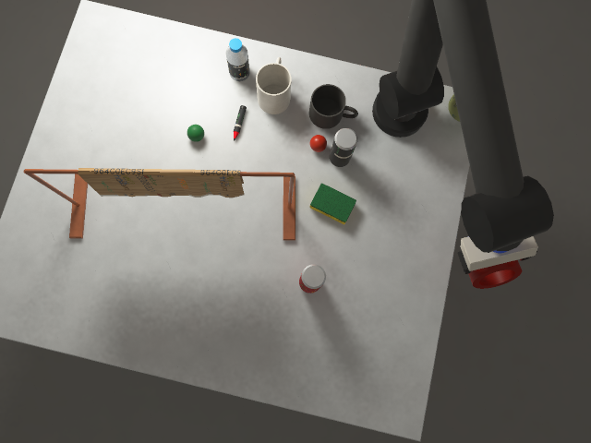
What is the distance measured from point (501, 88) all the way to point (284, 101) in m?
0.56

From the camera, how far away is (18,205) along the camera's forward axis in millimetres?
1273

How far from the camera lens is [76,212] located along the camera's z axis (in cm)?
126.2

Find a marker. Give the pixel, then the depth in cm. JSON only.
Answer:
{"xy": [239, 121], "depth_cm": 132.0}

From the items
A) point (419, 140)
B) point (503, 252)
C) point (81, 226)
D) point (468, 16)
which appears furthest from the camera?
point (419, 140)

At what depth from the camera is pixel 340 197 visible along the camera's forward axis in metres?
1.27

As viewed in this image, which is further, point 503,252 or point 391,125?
point 391,125

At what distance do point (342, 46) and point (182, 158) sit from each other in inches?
42.68

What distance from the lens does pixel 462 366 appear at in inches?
73.98

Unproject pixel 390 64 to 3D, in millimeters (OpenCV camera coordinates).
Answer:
(379, -630, 2114)

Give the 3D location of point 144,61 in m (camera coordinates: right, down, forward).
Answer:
(-0.389, -0.413, 1.362)

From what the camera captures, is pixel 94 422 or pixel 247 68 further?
pixel 94 422

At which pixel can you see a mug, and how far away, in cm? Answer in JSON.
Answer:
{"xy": [329, 105], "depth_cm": 135.0}

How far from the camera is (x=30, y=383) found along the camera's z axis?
5.964 feet

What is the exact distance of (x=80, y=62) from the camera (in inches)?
53.36

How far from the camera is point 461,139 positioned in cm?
134.7

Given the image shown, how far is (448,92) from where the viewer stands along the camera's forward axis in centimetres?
137.3

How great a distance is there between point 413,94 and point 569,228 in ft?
3.82

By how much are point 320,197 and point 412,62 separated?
1.218 feet
